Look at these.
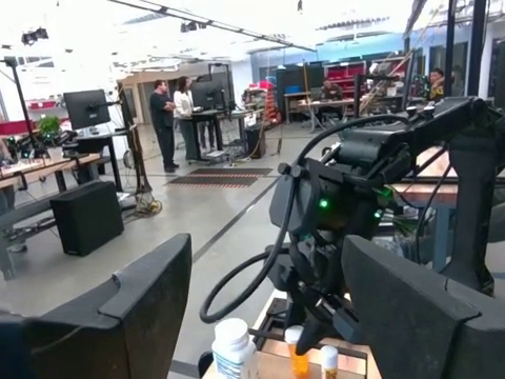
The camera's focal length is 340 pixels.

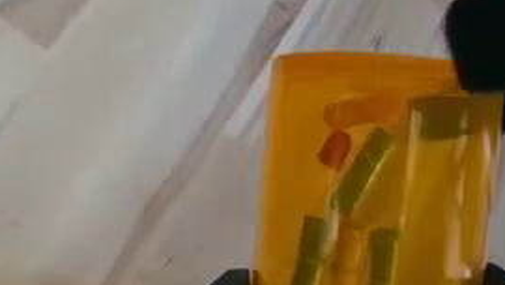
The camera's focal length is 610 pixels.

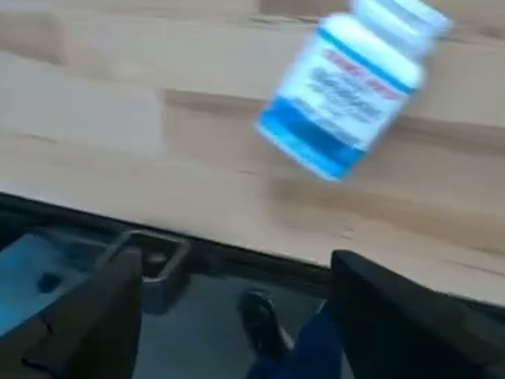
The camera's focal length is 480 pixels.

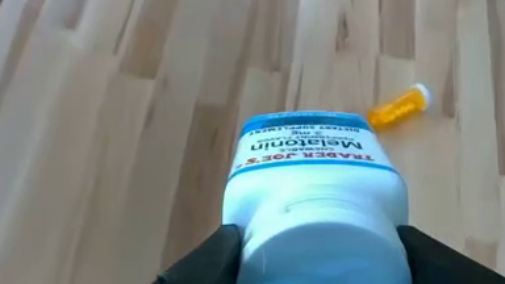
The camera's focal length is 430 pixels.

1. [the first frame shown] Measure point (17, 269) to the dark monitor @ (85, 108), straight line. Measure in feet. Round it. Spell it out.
Six feet
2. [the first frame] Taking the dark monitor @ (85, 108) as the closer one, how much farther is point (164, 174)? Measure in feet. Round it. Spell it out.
Seven feet
